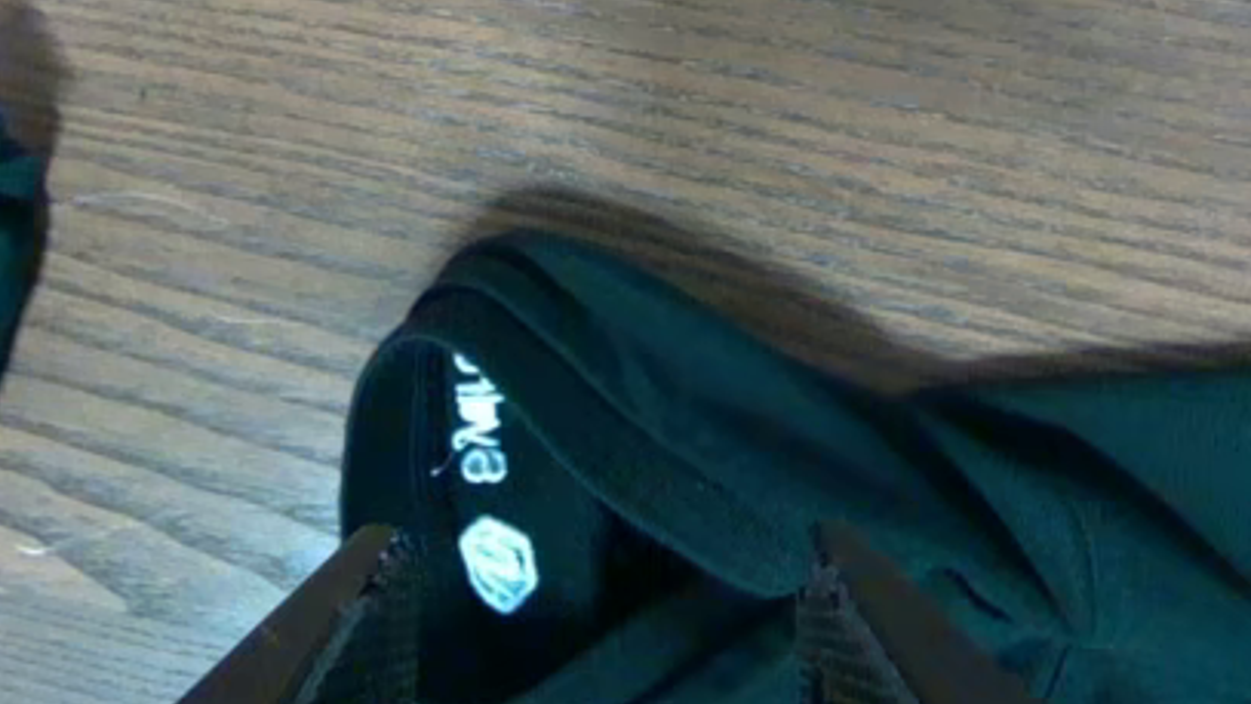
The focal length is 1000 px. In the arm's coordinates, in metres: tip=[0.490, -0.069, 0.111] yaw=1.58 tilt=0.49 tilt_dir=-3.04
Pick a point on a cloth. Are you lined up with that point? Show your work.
Cloth: at (1234, 551)
Spot straight below the gripper: (604, 410)
Offset right in the picture ≈ 0.128 m
Offset up in the picture ≈ -0.029 m
Picture right, in the arm's axes = (cos(yaw), sin(yaw)) = (cos(1.58), sin(1.58)) = (-0.009, 1.000)
Picture up, in the arm's axes = (-sin(yaw), cos(yaw)) = (-1.000, -0.009)
Move = offset right × picture right + offset up × picture up = 0.128 × (-0.009, 1.000) + (-0.029) × (-1.000, -0.009) = (0.028, 0.128) m
Goal = tip + move = (0.490, -0.069) + (0.028, 0.128) = (0.518, 0.059) m
Distance to move = √(0.028² + 0.128²) = 0.131 m
Lined up (within 0.02 m)? 0.131 ≥ 0.02, so no
